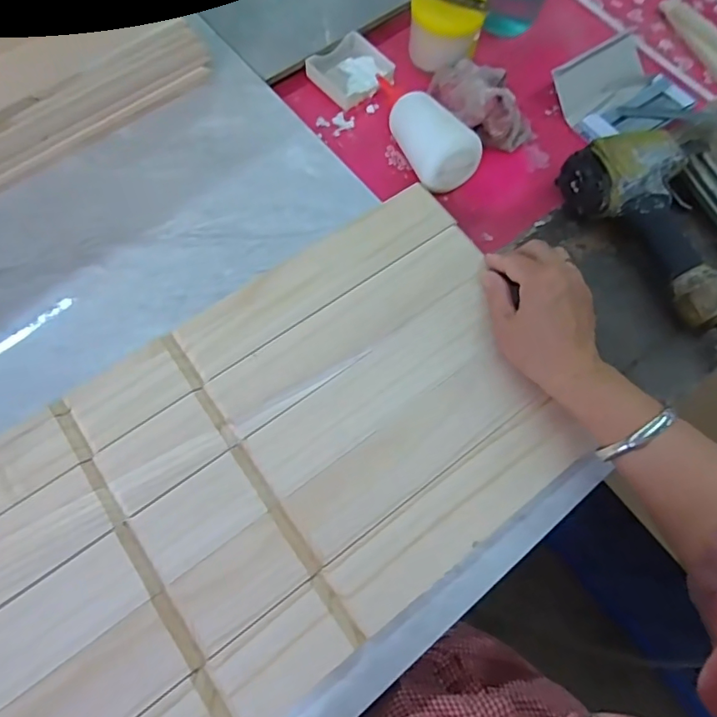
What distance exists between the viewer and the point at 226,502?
39.6 cm

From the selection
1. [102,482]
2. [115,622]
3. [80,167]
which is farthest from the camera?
[80,167]

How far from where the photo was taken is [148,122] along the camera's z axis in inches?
20.73

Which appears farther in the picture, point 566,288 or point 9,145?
point 9,145

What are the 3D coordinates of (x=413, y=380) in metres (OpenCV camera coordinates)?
(0.046, 0.019, 0.435)

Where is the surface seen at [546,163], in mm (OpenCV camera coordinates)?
(198, -205, 549)

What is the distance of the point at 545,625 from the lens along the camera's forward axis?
963 mm

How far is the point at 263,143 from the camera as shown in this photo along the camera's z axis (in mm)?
525

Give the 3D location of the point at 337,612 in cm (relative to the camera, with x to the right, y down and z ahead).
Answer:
(-1.5, 18.2, 37.3)

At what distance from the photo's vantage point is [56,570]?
1.227ft

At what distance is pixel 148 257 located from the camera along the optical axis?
47.5cm

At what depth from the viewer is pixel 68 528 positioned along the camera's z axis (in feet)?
1.270

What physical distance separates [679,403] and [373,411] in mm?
271

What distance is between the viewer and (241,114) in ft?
1.755

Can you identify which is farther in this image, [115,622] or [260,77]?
[260,77]

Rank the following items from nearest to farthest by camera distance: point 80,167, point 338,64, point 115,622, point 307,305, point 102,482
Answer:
point 115,622 < point 102,482 < point 307,305 < point 80,167 < point 338,64

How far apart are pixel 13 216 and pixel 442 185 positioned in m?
0.411

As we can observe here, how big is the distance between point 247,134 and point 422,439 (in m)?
0.352

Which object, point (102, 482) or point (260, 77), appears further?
point (260, 77)

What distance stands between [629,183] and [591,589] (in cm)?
77.9

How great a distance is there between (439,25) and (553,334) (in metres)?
0.369

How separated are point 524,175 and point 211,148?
32.3 centimetres

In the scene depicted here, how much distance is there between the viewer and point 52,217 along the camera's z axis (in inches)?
19.23
